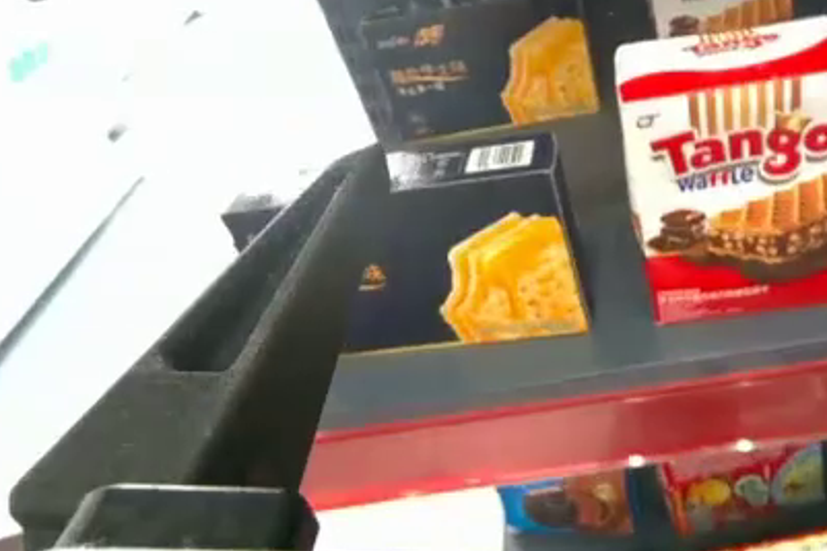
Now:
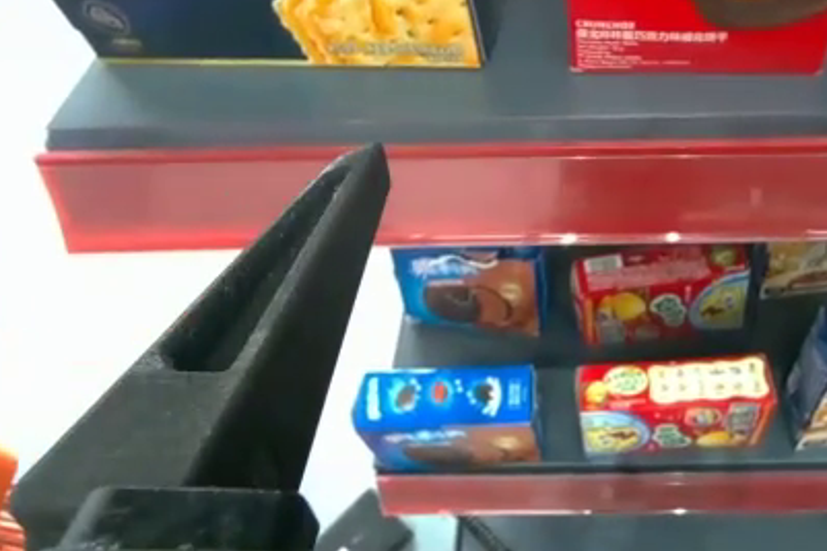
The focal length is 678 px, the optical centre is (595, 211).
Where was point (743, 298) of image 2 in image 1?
[819, 470]
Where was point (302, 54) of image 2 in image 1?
[457, 338]
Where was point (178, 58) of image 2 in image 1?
[367, 352]
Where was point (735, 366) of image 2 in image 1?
[824, 540]
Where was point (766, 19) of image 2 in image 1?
[794, 273]
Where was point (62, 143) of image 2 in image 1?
hidden
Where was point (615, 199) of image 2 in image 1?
[706, 420]
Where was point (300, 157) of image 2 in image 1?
[469, 420]
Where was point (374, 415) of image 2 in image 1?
out of view
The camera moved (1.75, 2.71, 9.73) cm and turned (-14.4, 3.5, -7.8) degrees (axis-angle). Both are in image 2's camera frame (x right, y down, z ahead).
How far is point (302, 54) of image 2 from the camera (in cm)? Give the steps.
Match in image 1: (457, 338)
Lens distortion: small
Corrected for the turn = (457, 338) rotated by (14.4, -3.5, 7.8) degrees = (411, 144)
Shift in x = 411 - 302 = 109 px
Pixels from centre = 411 - 595 = -184 px
Depth = (focal length * move right - pixels from centre * move ahead) / shift = (678 * 1.75 - (-184) * 9.73) / 109 = (1186.5 - (-1790.32)) / 109 = 2976.82 / 109 = 27.3 cm
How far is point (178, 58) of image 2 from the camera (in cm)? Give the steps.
Match in image 1: (367, 352)
Lens distortion: small
Corrected for the turn = (367, 352) rotated by (14.4, -3.5, 7.8) degrees = (318, 146)
Shift in x = 318 - 178 = 140 px
Pixels from centre = 318 - 595 = -277 px
Depth = (focal length * move right - pixels from centre * move ahead) / shift = (678 * 1.75 - (-277) * 9.73) / 140 = (1186.5 - (-2695.21)) / 140 = 3881.71 / 140 = 27.7 cm
